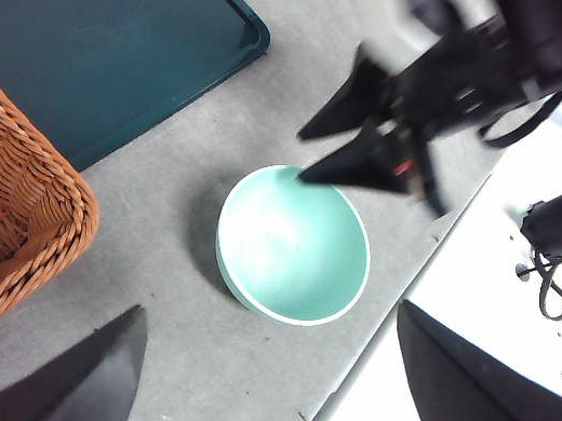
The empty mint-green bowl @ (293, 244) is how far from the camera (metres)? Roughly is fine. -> 0.41 m.
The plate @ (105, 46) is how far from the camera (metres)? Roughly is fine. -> 0.40 m.
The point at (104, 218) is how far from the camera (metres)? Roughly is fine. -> 0.36 m.
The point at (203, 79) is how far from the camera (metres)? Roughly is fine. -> 0.43 m.
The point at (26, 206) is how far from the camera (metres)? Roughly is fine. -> 0.31 m.
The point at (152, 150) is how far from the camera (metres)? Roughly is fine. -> 0.39 m.
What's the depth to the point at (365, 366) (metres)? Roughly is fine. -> 0.40 m.
